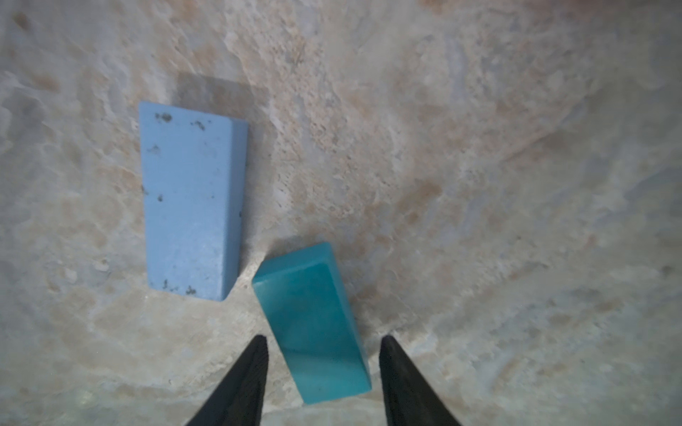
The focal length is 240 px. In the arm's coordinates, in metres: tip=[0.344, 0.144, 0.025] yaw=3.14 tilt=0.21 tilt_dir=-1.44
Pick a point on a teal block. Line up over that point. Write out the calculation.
Teal block: pixel (306, 294)
Where the gripper would land: (327, 349)
Gap right in the picture ~ -0.007 m
Gap up in the picture ~ 0.027 m
Picture right, in the arm's axes = (cos(yaw), sin(yaw)) = (cos(3.14), sin(3.14)) = (-1.000, 0.002)
Picture up, in the arm's axes = (-sin(yaw), cos(yaw)) = (-0.002, -1.000)
Move = gap right * picture right + gap up * picture up = -0.007 * (-1.000, 0.002) + 0.027 * (-0.002, -1.000) = (0.007, -0.027) m
New position = tip + move = (0.344, 0.144) + (0.007, -0.027) = (0.351, 0.117) m
Distance to move = sqrt(0.007**2 + (-0.027)**2) = 0.028 m
Lined up before moving (within 0.02 m)? 0.028 >= 0.02, so no
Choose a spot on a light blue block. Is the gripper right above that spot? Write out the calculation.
Light blue block: pixel (188, 199)
Where the gripper would land: (327, 349)
Gap right in the picture ~ -0.046 m
Gap up in the picture ~ 0.057 m
Picture right, in the arm's axes = (cos(yaw), sin(yaw)) = (cos(3.14), sin(3.14)) = (-1.000, 0.002)
Picture up, in the arm's axes = (-sin(yaw), cos(yaw)) = (-0.002, -1.000)
Move = gap right * picture right + gap up * picture up = -0.046 * (-1.000, 0.002) + 0.057 * (-0.002, -1.000) = (0.046, -0.057) m
New position = tip + move = (0.344, 0.144) + (0.046, -0.057) = (0.390, 0.087) m
Distance to move = sqrt(0.046**2 + (-0.057)**2) = 0.073 m
Lined up (within 0.02 m)? 0.073 >= 0.02, so no
